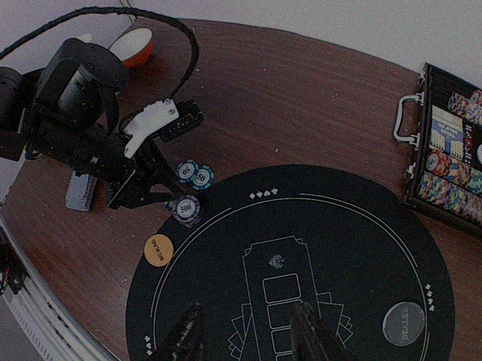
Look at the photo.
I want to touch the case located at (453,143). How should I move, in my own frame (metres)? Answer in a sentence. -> Head 0.329 m right, 0.015 m up and 0.245 m forward.
